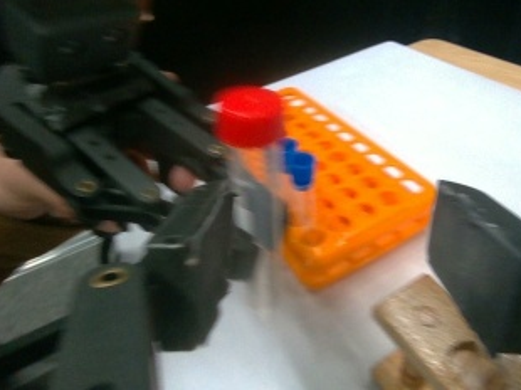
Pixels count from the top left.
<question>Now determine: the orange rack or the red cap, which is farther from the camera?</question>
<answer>The orange rack</answer>
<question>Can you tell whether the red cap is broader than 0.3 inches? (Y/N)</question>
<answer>Y</answer>
